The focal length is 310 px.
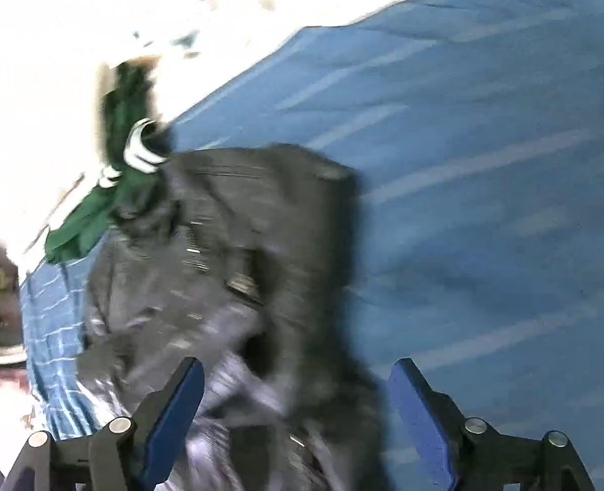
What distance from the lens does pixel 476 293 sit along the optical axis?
150 mm

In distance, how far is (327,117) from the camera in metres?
0.207

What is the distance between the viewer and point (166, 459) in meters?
0.062

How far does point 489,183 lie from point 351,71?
0.122 metres

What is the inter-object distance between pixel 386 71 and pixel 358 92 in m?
0.026

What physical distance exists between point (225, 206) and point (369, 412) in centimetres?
17.8

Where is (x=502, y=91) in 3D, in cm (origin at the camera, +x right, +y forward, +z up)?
(12.8, 15.1, 10.3)

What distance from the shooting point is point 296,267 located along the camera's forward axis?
7.48 inches

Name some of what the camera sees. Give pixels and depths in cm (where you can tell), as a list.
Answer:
- bedspread [526,241]: 14.0 cm
- jacket [239,292]

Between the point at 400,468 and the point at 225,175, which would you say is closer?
the point at 400,468

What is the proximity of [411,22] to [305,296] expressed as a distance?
0.215 m

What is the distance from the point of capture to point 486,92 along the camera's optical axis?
157 mm

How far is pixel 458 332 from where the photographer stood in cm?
15.1

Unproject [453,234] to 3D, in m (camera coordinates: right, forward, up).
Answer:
(0.085, 0.160, 0.008)

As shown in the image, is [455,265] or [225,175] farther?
[225,175]

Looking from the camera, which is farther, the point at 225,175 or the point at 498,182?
the point at 225,175

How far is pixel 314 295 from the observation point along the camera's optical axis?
0.183 metres

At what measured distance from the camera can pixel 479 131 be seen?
0.159 metres
